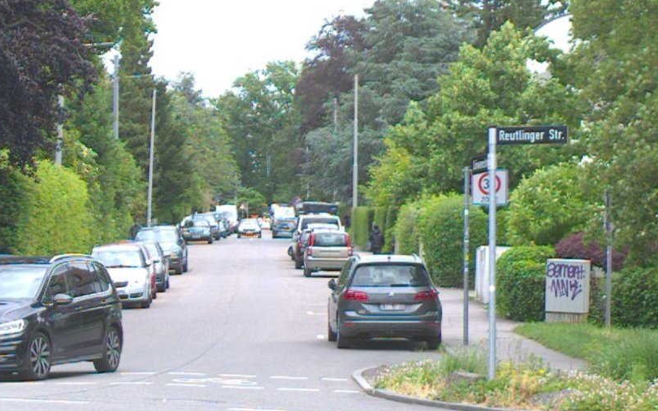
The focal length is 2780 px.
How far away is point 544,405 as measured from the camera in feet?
97.3

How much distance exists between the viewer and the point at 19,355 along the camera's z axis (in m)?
35.5

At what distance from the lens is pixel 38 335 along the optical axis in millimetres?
35440

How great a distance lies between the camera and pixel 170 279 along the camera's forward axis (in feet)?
218

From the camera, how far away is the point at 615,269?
5261 cm

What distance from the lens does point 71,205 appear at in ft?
219
